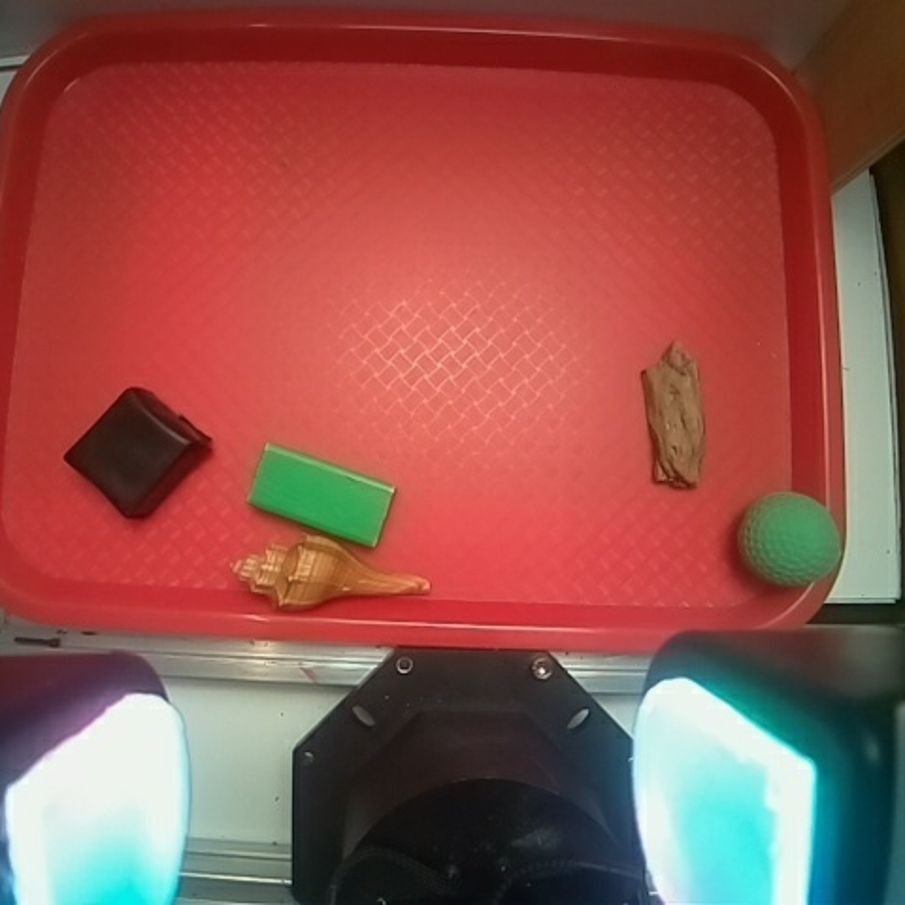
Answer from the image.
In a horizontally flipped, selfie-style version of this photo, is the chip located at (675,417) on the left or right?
left
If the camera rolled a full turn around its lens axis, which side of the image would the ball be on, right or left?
right
